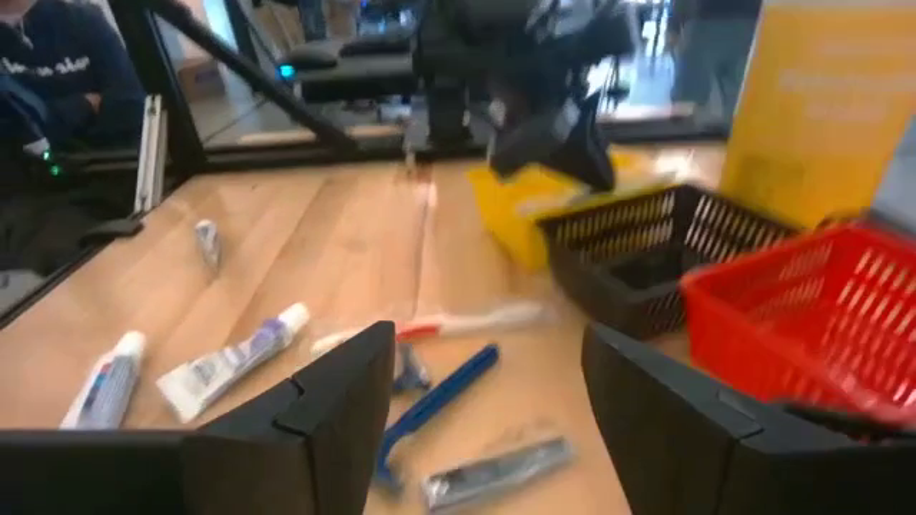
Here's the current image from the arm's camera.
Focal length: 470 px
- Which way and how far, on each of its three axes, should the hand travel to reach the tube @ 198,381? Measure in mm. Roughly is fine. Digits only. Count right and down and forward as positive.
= -170, 115, 146
